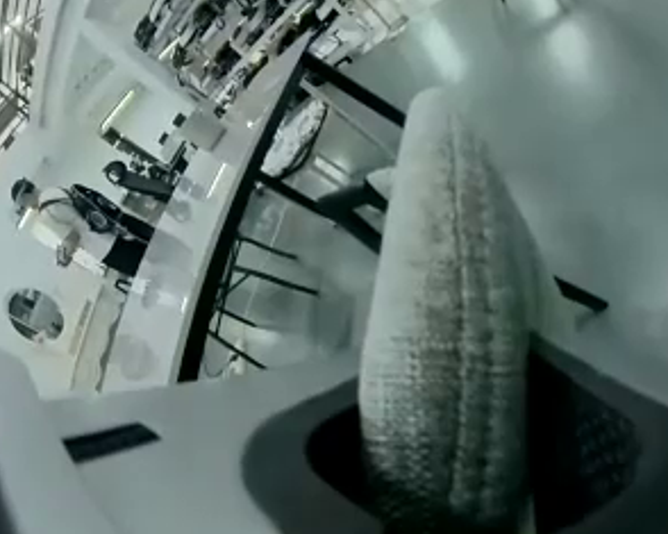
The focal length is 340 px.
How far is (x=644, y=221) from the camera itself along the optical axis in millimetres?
580

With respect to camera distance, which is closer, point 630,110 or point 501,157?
point 630,110

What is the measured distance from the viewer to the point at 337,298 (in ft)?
4.823

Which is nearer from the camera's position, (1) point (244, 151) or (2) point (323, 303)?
(1) point (244, 151)

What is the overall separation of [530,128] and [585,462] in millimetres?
1160

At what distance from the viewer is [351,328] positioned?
1.345 meters

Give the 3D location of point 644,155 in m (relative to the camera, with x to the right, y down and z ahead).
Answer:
(0.781, -0.251, 0.600)

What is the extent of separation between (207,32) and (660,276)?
11.701 feet

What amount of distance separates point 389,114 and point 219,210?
63.6cm

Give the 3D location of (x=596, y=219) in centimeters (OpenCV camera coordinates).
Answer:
(64.6, -8.8, 68.9)

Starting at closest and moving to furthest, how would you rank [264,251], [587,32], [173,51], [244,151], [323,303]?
[244,151], [587,32], [323,303], [264,251], [173,51]

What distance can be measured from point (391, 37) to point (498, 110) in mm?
1718

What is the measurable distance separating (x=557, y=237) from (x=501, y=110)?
618 mm

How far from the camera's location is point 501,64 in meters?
1.178

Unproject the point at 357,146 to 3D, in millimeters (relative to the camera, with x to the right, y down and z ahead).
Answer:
(105, -655, 1867)

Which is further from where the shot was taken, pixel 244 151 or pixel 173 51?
pixel 173 51

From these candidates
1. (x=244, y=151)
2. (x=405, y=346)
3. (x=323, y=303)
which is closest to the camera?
(x=405, y=346)

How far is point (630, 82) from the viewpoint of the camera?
65.9 cm

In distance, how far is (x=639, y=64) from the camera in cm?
64.1

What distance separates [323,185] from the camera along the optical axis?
6.446 ft

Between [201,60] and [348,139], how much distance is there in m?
2.122

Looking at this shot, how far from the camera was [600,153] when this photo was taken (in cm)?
71.1

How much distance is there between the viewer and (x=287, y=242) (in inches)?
80.67
